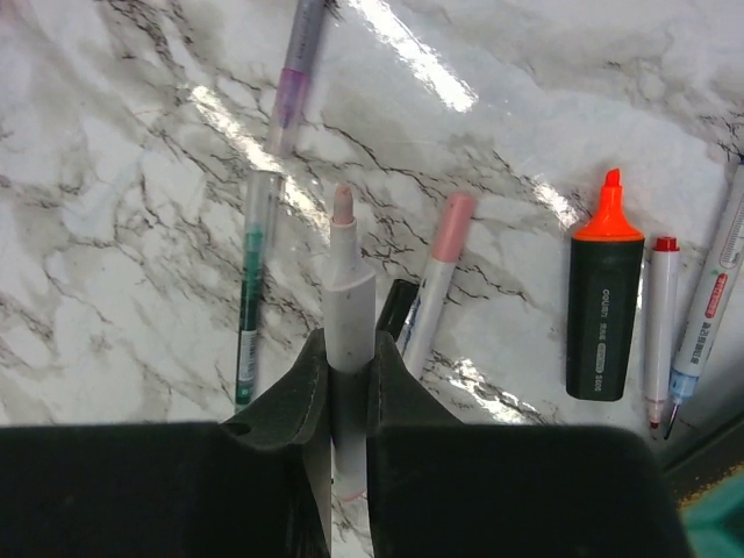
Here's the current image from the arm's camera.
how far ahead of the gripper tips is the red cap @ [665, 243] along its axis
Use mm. Still 48 mm.
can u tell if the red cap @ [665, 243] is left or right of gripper For the red cap @ [665, 243], it's right.
